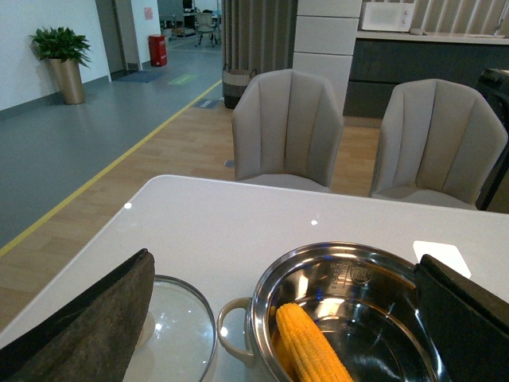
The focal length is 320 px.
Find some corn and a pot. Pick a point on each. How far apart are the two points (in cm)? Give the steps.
Corn: pixel (316, 364), depth ~ 29.9 cm
Pot: pixel (355, 288), depth ~ 42.9 cm
Gap in the image plane ~ 8.5 cm
Depth gap = 42.9 - 29.9 = 13.0 cm
Total distance = sqrt(gap in the image plane**2 + depth gap**2) = sqrt(8.5**2 + 13.0**2) = 15.5 cm
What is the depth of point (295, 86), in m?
1.403
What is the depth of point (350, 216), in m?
0.745
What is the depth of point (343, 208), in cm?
77.6
